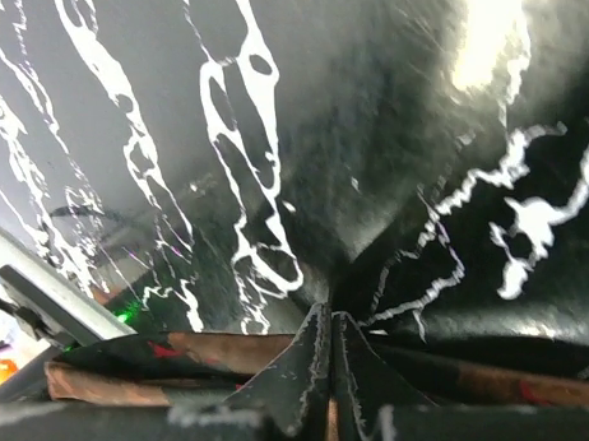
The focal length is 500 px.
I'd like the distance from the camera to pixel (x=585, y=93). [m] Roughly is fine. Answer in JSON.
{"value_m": 0.07}
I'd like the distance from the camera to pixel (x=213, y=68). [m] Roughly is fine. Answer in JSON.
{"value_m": 0.12}
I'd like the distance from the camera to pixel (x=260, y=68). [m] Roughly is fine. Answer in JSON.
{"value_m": 0.11}
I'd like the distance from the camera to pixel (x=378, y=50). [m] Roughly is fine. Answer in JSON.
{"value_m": 0.09}
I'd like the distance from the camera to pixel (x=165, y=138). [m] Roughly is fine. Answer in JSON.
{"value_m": 0.15}
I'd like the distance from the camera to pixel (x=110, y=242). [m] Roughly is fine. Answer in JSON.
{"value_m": 0.23}
